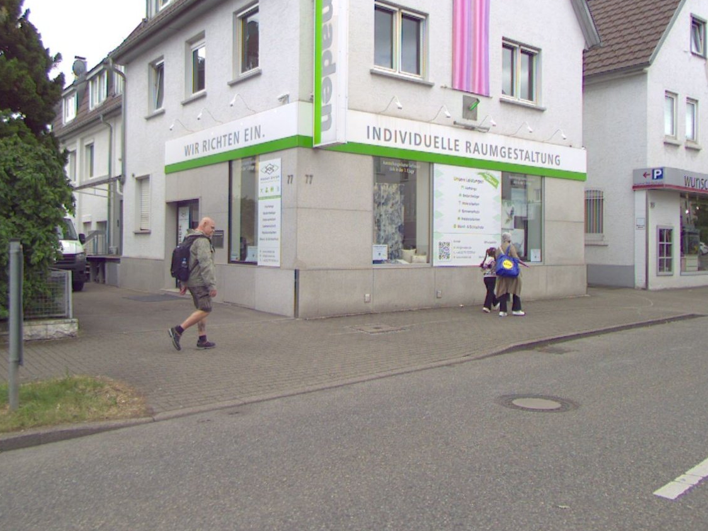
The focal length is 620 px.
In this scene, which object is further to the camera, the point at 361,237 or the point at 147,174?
the point at 147,174

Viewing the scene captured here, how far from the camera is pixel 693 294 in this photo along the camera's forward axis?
18.1 m

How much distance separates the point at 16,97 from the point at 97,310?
396 cm

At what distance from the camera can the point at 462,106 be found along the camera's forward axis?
47.5ft

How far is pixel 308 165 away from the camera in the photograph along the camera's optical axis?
1156cm

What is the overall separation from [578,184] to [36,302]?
560 inches

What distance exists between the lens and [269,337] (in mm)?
9080

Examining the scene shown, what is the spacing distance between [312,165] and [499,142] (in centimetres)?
564

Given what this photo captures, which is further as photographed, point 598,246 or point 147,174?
point 598,246

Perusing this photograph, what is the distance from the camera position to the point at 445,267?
46.2 ft

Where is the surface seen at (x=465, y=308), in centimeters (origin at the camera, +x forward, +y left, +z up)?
(1293, -219, -82)

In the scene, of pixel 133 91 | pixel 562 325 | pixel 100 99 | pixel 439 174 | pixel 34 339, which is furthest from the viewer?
pixel 100 99

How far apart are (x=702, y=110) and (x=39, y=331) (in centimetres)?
2266

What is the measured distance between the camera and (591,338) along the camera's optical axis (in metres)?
10.6

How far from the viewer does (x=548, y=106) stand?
16771 mm

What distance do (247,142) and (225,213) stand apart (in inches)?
66.7

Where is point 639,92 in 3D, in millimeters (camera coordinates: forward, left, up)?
(20165, -8690, 5147)

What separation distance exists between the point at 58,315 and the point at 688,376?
26.6 feet

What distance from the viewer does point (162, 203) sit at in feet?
51.2

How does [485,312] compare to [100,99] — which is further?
[100,99]

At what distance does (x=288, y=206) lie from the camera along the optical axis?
1145cm

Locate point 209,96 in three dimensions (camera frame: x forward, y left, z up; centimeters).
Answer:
(1370, 330, 372)

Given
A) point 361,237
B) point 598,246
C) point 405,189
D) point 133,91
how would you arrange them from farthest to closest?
point 598,246, point 133,91, point 405,189, point 361,237
